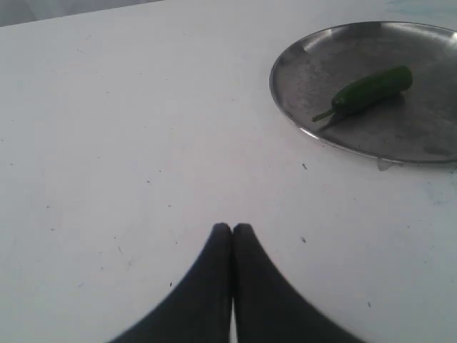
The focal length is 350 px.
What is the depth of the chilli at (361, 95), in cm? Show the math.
Physical size ≈ 2.6 cm
Endpoints: (355, 81), (366, 106)
Size in the image = √((366 − 355)² + (106 − 81)²) = 27 px
Depth = focal length × physical size / size in the image = 350 × 2.6 / 27 = 33.7 cm
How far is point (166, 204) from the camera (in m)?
0.290
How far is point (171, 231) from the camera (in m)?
0.270
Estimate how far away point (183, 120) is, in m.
0.377
